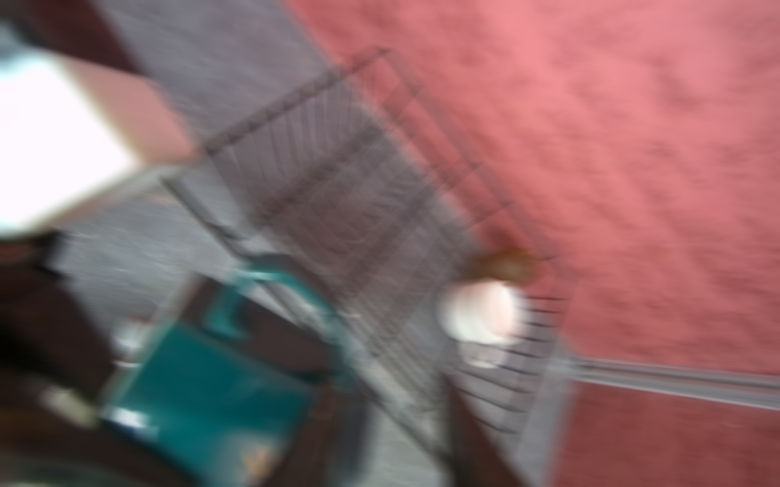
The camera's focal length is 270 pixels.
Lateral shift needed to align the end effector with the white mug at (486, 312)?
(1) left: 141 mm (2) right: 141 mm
2
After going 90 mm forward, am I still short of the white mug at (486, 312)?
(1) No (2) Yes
2
